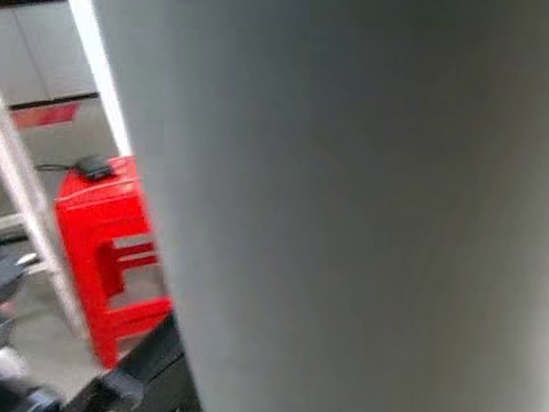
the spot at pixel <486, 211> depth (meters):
0.037
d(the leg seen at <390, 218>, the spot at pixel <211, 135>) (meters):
0.017
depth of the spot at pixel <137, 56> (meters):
0.041
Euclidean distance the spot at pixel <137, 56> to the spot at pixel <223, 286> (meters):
0.023
